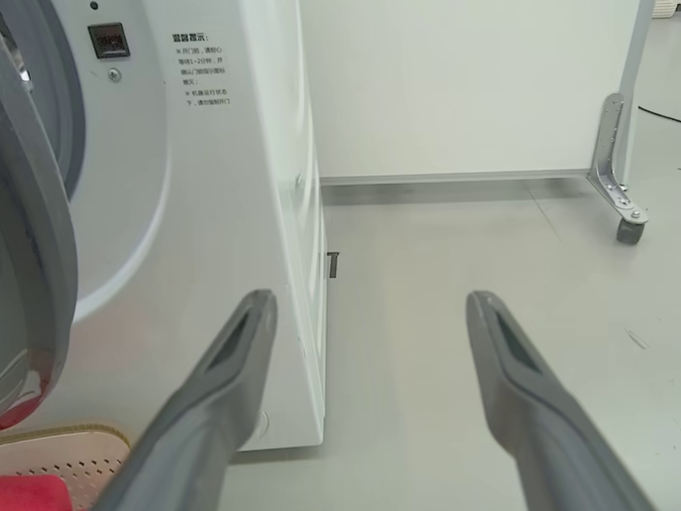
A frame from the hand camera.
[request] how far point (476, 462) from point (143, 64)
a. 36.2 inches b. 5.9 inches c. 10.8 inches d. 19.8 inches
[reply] d. 19.8 inches
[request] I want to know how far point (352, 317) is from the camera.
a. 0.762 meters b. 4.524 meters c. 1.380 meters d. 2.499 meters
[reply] a. 0.762 meters
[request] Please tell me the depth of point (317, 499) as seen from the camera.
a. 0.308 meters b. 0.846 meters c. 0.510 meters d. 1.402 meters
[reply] c. 0.510 meters
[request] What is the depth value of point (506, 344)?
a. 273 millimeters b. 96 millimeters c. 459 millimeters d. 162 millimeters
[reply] b. 96 millimeters
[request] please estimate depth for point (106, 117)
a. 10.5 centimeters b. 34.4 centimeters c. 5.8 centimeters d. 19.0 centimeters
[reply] b. 34.4 centimeters
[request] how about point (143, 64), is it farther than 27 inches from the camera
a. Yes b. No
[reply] b. No
